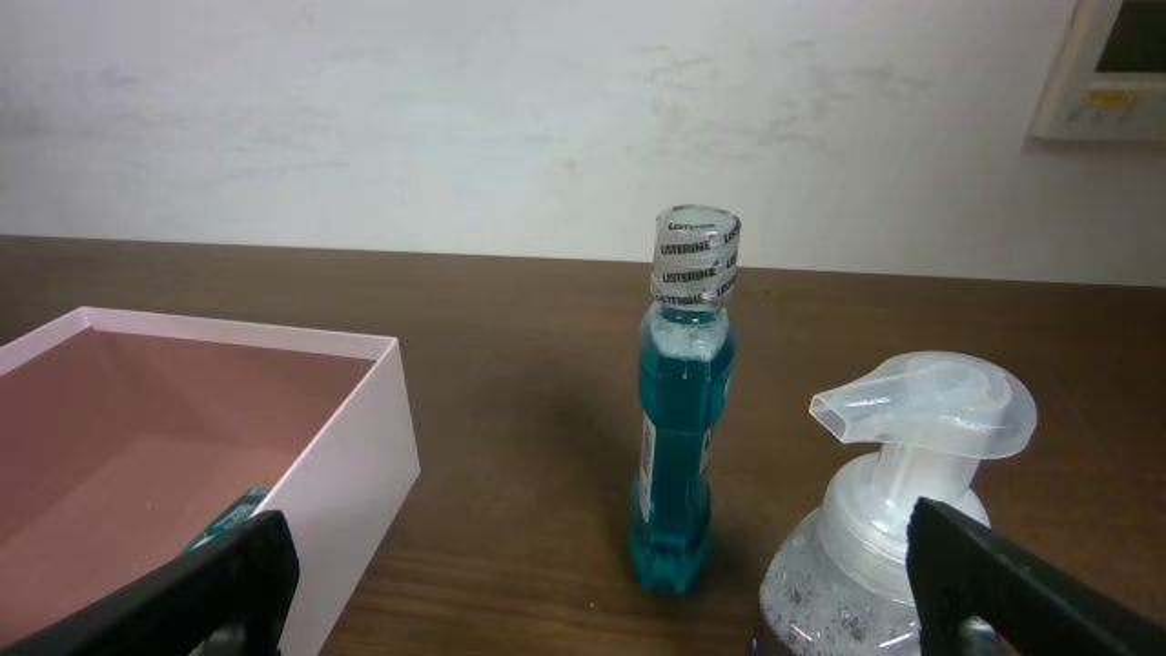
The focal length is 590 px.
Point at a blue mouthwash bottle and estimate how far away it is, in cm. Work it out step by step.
Position in the image: (685, 328)
Opposite edges: (639, 397), (723, 401)
Size in pixels = sqrt((723 - 639)^2 + (401 - 397)^2) = 84 px
Actual size ≈ 3.2 cm
Depth = focal length * actual size / size in pixels = 590 * 3.2 / 84 = 22.5 cm
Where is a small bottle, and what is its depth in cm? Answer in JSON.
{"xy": [937, 403], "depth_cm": 13.9}
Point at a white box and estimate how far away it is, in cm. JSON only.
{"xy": [164, 409], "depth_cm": 36.0}
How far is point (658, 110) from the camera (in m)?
0.542
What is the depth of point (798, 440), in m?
0.379
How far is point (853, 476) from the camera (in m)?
0.168
